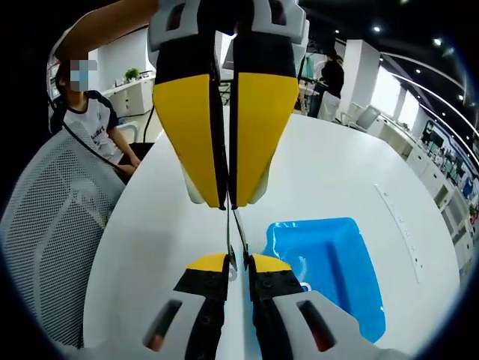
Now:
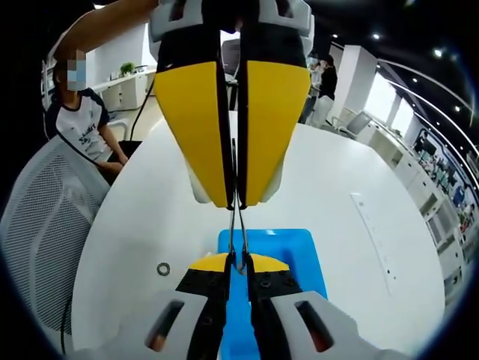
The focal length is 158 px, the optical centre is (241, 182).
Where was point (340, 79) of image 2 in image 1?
[346, 74]
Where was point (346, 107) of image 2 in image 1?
[354, 102]
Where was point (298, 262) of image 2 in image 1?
[341, 252]
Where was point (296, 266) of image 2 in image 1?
[338, 257]
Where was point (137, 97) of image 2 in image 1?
[144, 102]
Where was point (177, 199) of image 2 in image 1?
hidden
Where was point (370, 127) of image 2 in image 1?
[379, 122]
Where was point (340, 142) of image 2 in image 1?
[356, 135]
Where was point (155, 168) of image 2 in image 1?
[175, 164]
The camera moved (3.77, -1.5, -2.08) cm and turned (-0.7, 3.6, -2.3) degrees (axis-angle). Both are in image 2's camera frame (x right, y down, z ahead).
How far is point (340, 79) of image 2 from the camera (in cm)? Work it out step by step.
Match in image 1: (346, 74)
Lens distortion: too large to triangulate
Estimated depth ≈ 273.3 cm
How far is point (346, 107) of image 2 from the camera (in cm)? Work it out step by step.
Match in image 1: (354, 102)
Lens distortion: too large to triangulate
Estimated depth ≈ 276.0 cm
